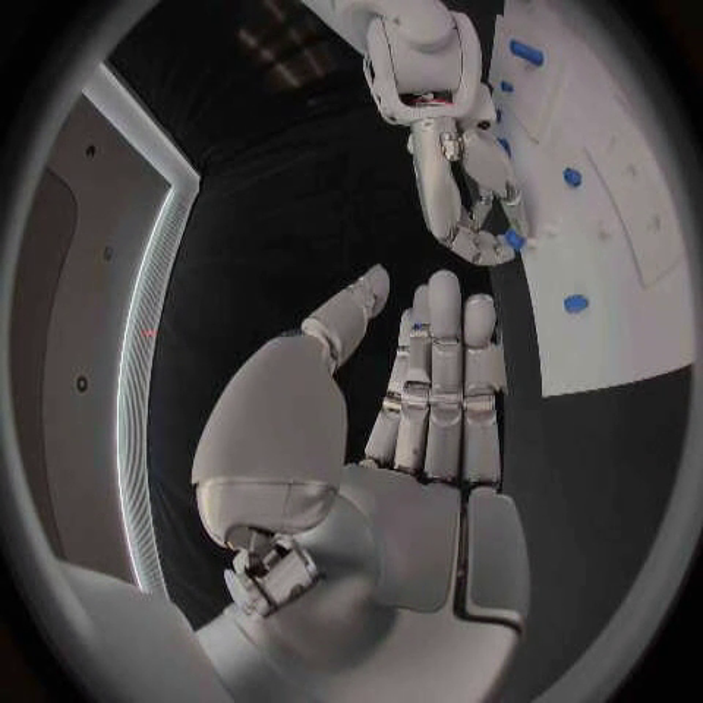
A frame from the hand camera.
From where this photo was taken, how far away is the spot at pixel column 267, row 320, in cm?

70.1 cm.

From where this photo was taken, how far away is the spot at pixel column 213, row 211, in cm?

99.3 cm.

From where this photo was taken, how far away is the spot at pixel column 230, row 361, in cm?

70.2 cm.

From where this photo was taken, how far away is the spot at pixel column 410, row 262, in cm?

60.4 cm.

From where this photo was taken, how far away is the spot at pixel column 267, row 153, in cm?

100.5 cm.

